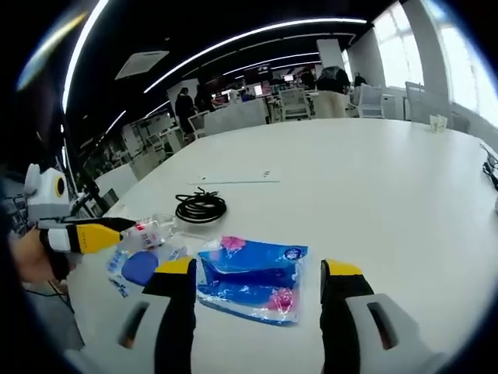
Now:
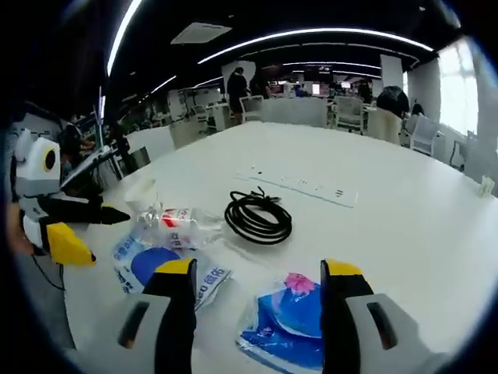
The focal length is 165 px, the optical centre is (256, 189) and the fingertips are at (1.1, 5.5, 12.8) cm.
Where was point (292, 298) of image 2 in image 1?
[228, 254]
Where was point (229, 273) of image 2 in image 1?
[184, 250]
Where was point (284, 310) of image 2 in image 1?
[224, 264]
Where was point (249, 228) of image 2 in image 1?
[192, 215]
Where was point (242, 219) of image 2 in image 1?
[187, 211]
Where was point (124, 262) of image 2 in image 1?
[116, 272]
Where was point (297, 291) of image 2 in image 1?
[231, 248]
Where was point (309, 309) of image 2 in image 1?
[244, 260]
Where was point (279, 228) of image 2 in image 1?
[216, 210]
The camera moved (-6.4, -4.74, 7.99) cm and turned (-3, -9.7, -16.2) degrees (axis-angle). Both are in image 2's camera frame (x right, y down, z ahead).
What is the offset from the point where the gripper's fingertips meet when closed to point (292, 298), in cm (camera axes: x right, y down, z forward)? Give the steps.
Match in image 1: (228, 254)
Lens distortion: too large to triangulate
Estimated depth ~ 15.0 cm
Right of the camera ~ 4.0 cm
Down from the camera ~ 12.1 cm
Offset = (right, down, depth) - fingertips = (4.0, 12.1, 15.0) - (1.1, 5.5, 12.8) = (2.9, 6.6, 2.2) cm
If I closed now, would that point be between the fingertips? no
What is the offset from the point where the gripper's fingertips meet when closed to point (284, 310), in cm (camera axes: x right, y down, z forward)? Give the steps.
Match in image 1: (224, 264)
Lens distortion: too large to triangulate
Estimated depth ~ 13.4 cm
Right of the camera ~ 2.9 cm
Down from the camera ~ 12.5 cm
Offset = (right, down, depth) - fingertips = (2.9, 12.5, 13.4) - (1.1, 5.5, 12.8) = (1.8, 7.0, 0.6) cm
If I closed now, would that point be between the fingertips? no
